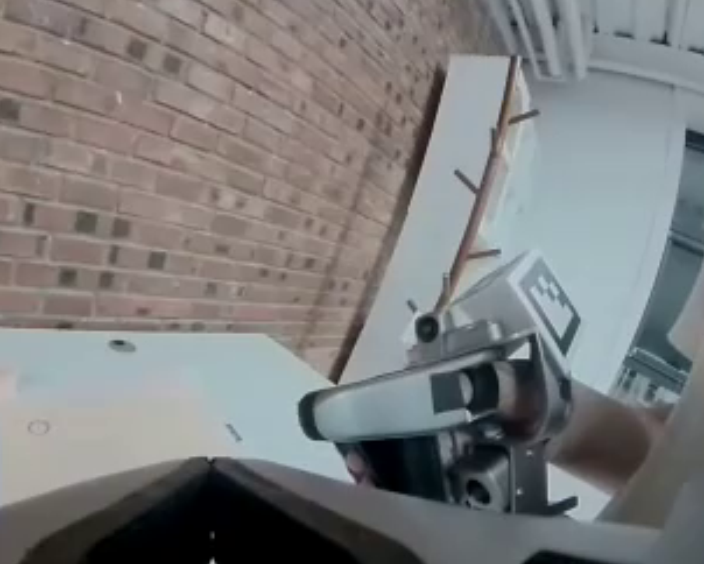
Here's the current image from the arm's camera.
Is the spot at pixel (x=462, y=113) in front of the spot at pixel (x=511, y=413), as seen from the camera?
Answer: No.
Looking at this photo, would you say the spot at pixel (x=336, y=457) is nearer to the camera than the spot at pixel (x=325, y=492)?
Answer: No.
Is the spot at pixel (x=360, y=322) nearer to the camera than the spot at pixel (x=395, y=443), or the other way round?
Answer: The spot at pixel (x=395, y=443).
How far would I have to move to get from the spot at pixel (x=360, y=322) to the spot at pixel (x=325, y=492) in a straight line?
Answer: 1512 mm.
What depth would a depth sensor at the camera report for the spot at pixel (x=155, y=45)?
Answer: 527 mm.
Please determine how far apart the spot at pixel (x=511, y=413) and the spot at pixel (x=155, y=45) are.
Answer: 764 mm.
